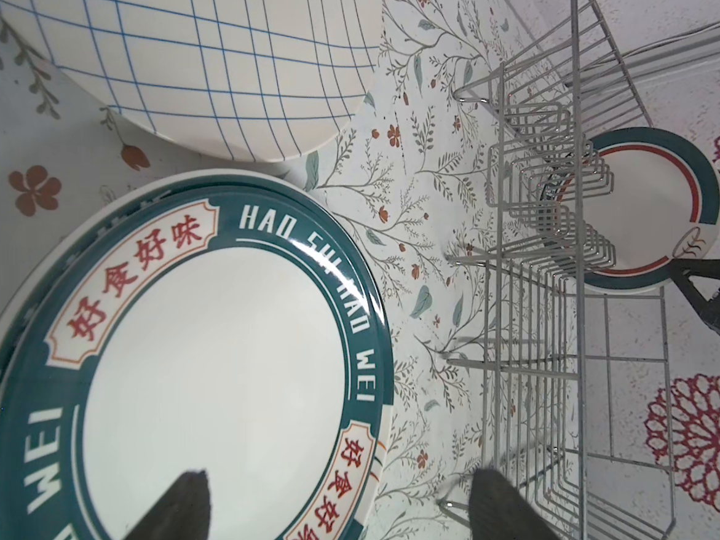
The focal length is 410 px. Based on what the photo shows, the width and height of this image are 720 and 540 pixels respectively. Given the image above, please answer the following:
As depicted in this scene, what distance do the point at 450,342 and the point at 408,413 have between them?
0.08 m

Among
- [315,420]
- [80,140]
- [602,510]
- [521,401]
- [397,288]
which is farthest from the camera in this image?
[602,510]

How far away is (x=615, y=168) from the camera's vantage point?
487 mm

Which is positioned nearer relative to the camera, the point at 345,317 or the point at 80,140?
the point at 80,140

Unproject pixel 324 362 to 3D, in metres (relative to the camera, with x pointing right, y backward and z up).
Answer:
(-0.021, -0.235, -0.049)

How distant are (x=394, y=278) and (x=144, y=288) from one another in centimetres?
18.7

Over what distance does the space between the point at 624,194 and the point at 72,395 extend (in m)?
0.54

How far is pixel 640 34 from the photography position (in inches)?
24.56

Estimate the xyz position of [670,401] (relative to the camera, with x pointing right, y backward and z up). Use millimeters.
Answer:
(458, -632, -181)

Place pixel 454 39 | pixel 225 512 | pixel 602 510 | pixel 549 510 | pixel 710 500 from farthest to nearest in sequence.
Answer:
pixel 602 510
pixel 710 500
pixel 549 510
pixel 454 39
pixel 225 512

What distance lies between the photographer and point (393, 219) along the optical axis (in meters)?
0.31

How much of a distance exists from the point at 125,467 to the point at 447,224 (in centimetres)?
29.2

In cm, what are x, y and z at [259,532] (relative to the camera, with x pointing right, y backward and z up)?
(-4.8, -19.9, -11.7)

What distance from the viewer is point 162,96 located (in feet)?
0.57

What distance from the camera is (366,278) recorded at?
0.784ft

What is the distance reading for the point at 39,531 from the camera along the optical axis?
0.12 metres

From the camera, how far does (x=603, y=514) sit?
668 mm

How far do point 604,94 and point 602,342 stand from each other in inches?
15.25

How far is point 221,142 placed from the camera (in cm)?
19.2

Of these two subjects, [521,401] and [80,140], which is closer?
[80,140]

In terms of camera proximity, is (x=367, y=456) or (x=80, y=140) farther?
(x=367, y=456)

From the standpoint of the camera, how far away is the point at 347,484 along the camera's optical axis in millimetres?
229
